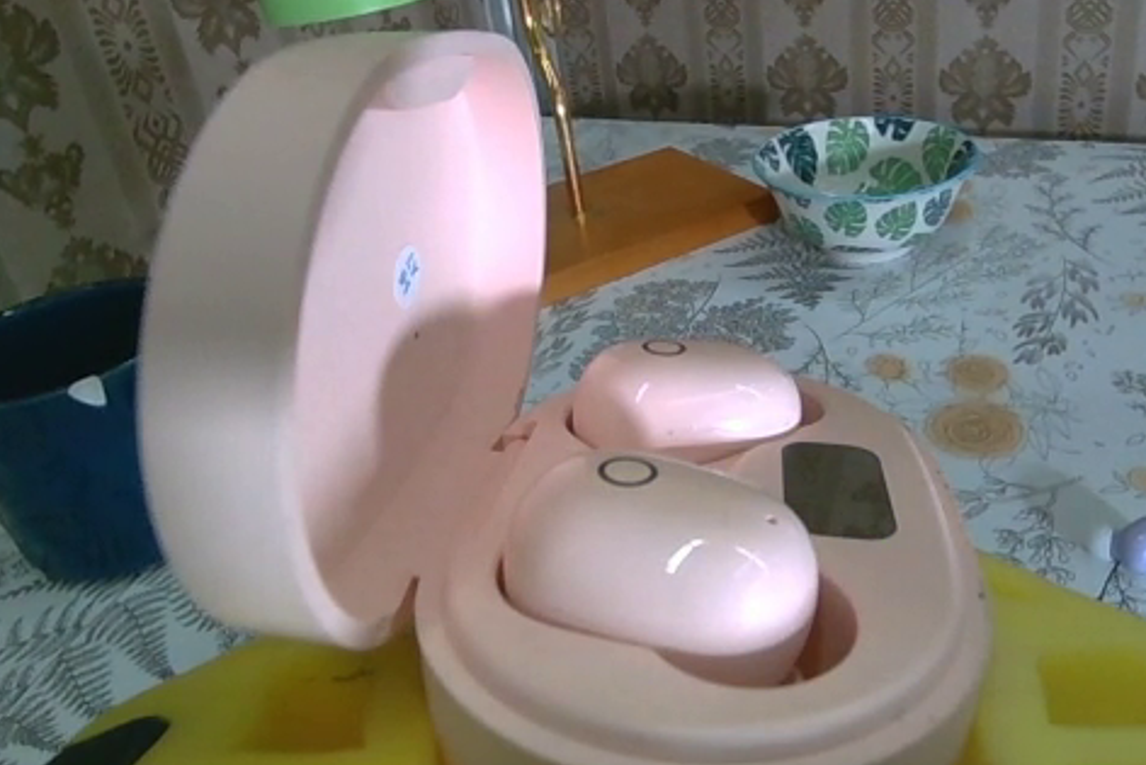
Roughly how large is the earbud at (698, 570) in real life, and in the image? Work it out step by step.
Physical size ≈ 2.0 cm
Endpoints: (519, 507), (814, 611)
Apparent size = √((814 - 519)² + (611 - 507)²) = 313 px
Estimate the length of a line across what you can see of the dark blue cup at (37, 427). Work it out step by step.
Physical size ≈ 10.5 cm
Endpoints: (30, 302), (47, 576)
Apparent size = √((47 - 30)² + (576 - 302)²) = 275 px
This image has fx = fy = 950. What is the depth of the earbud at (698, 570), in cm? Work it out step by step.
Depth = focal length × physical size / apparent size = 950 × 2.0 / 313 = 6.1 cm
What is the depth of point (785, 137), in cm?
55.6
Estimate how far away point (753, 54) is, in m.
0.782
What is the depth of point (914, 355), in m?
0.435
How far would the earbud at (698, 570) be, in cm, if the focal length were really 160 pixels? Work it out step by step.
Depth = focal length × physical size / apparent size = 160 × 2.0 / 313 = 1.0 cm
